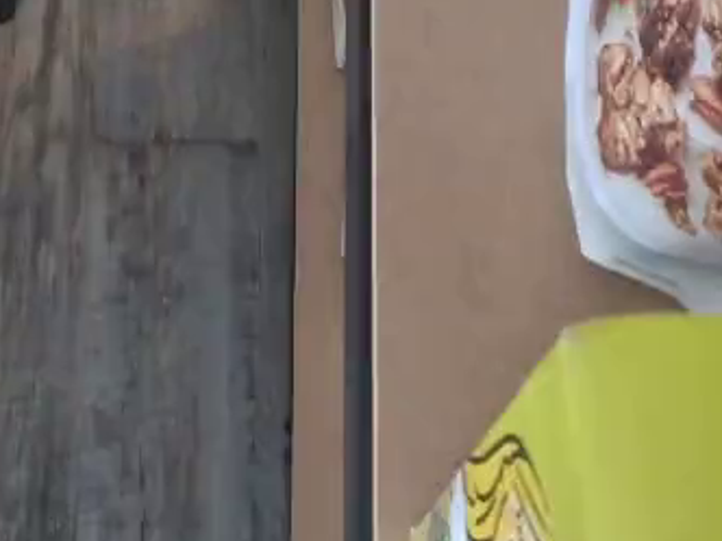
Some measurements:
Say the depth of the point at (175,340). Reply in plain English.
From the lens, the point at (175,340) is about 104.0 cm away.

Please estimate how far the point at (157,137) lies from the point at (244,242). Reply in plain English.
Taking depth into account, the point at (157,137) and the point at (244,242) are 11.5 cm apart.

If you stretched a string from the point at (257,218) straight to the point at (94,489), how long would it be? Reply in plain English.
Between the point at (257,218) and the point at (94,489), the distance is 25.4 cm.

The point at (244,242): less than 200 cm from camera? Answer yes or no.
Yes.

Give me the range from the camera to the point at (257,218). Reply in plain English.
The depth of the point at (257,218) is 108.2 cm.

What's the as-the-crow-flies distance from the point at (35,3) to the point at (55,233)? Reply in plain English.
The segment joining the point at (35,3) and the point at (55,233) has a length of 20.7 cm.

